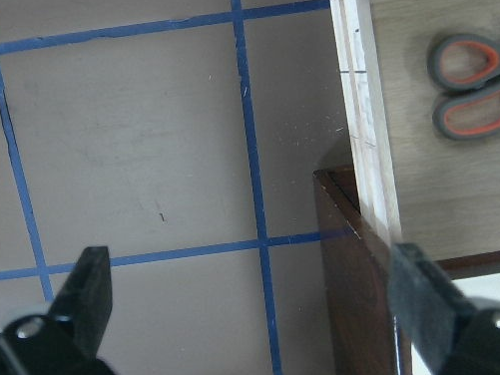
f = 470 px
| the handle at column 475, row 115 left or right of hand | right |
| hand-frame displacement to the scissors | right: 17.3 cm, then up: 5.1 cm, then forward: 19.5 cm |
| forward end effector travel left to the handle at column 475, row 115 | 19.2 cm |
| wrist frame vert delta from the tool axis to the handle at column 475, row 115 | up: 1.6 cm |
